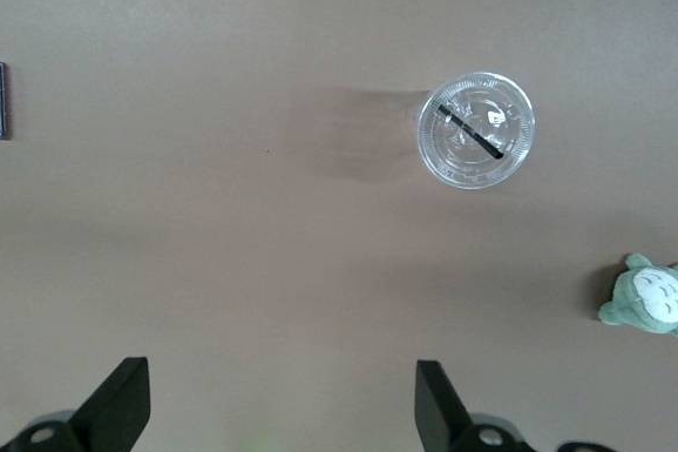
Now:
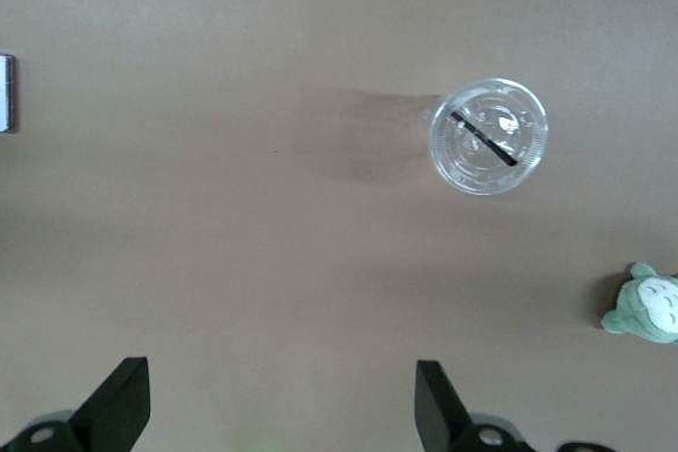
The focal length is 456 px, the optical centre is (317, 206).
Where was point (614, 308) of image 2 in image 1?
[610, 299]
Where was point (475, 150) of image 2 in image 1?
[463, 144]
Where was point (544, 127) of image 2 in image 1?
[531, 120]
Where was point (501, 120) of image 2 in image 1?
[489, 113]
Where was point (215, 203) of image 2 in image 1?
[208, 204]
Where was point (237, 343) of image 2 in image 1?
[235, 343]
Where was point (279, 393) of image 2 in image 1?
[278, 393]
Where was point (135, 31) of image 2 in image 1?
[124, 35]
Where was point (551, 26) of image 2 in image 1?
[539, 19]
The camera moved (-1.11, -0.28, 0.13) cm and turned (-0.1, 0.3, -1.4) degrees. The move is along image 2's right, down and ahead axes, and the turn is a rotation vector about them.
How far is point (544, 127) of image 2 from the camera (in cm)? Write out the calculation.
Same point in image 1: (531, 120)
Lens distortion: small
Corrected for the turn = (531, 120) rotated by (0.1, -0.3, 1.4) degrees = (530, 125)
Disparity in x = 530 - 544 = -14 px
Pixels from centre = 530 - 317 = 213 px
Depth = (focal length × move right - pixels from centre × move ahead) / disparity = (456 × (-1.11) - 213 × 0.13) / (-14) = (-506.16 - 27.69) / (-14) = -533.85 / (-14) = 38.1 cm
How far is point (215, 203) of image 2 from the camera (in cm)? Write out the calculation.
Same point in image 1: (208, 204)
Lens distortion: small
Corrected for the turn = (208, 204) rotated by (0.1, -0.3, 1.4) degrees = (206, 201)
Disparity in x = 206 - 215 = -9 px, too small to triangulate
Estimated depth ≈ 54.9 cm
